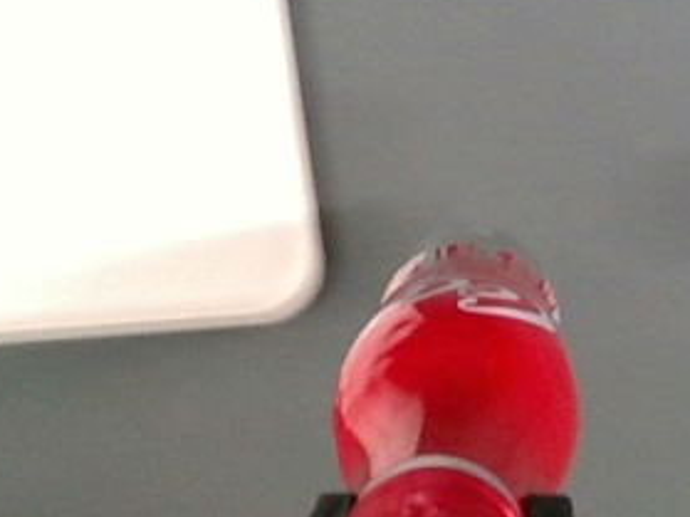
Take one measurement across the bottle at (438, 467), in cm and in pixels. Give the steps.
True size: about 4.3 cm
Opposite edges: (339, 466), (566, 470)
Size in pixels = sqrt((566 - 339)^2 + (470 - 466)^2) = 227 px
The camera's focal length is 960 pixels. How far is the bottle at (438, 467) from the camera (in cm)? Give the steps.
Depth = focal length * true size / size in pixels = 960 * 4.3 / 227 = 18.2 cm
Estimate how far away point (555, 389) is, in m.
0.187
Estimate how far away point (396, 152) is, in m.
0.460
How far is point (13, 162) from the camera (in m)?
0.451
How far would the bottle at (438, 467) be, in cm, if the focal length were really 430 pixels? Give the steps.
Depth = focal length * true size / size in pixels = 430 * 4.3 / 227 = 8.1 cm
